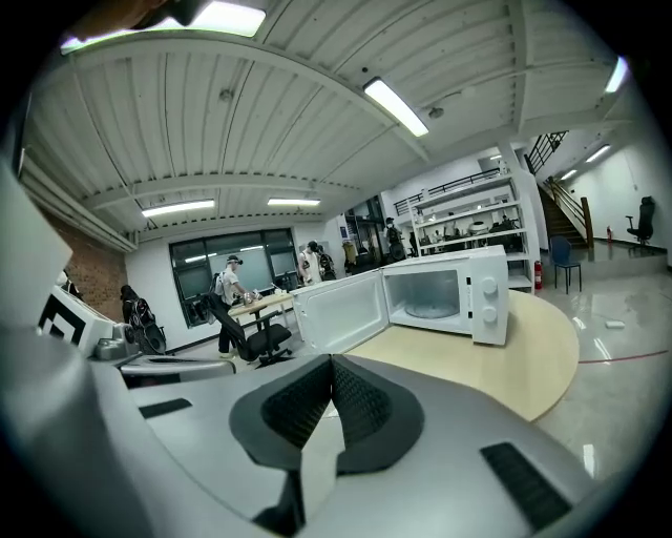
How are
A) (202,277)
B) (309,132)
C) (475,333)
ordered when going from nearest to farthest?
(475,333) → (309,132) → (202,277)

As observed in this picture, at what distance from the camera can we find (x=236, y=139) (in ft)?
4.822

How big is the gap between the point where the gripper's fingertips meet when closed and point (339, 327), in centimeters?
45.4

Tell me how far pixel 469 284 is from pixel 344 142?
2.734m

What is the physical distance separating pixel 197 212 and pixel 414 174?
195.46 inches

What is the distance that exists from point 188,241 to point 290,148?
3.572 m

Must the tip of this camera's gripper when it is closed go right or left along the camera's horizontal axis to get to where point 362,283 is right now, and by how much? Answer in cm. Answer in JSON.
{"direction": "right", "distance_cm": 11.9}

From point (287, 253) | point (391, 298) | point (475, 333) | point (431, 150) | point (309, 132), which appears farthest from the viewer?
point (287, 253)

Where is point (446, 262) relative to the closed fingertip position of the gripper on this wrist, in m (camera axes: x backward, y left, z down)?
(-0.309, -0.347, -0.091)

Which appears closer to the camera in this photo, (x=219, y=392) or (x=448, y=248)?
(x=219, y=392)

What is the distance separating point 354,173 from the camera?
123.58 inches

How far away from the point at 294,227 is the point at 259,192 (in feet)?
5.684

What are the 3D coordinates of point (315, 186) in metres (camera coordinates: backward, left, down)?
(-3.146, 0.378, -1.904)

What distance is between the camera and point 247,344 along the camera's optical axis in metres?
1.437

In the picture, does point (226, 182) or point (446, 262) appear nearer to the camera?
point (446, 262)

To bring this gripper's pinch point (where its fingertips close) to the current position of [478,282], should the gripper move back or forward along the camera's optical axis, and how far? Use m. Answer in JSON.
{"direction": "forward", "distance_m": 0.223}

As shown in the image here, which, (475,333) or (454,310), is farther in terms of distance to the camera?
(454,310)

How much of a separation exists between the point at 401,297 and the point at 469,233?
110.90 inches

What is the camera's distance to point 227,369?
0.409 feet

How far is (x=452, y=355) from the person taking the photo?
360 mm

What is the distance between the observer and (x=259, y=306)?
2.000m

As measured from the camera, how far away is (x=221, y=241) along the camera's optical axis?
148.43 inches

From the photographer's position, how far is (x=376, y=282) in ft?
2.044

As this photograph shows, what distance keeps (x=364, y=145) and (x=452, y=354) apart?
3.048 meters

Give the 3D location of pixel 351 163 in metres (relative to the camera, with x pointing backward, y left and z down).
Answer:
(-2.707, -0.353, -2.172)

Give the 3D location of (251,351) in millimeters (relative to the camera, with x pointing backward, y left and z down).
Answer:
(-1422, 829, 779)

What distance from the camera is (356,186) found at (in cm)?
377.4
